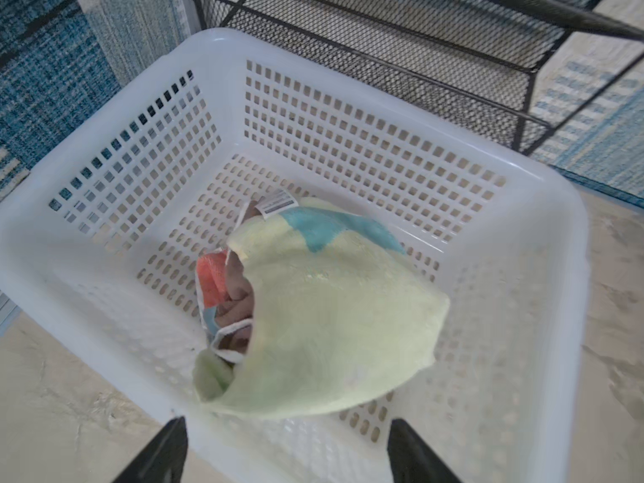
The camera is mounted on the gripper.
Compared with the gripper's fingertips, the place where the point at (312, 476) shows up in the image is lower.
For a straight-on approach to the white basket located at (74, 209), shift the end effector 16.2 centimetres left and 1.2 centimetres up.
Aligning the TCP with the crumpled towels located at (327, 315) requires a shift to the right.
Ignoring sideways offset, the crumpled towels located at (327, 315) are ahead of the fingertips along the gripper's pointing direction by 5.5 centimetres.
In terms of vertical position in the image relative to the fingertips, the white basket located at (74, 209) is further up.
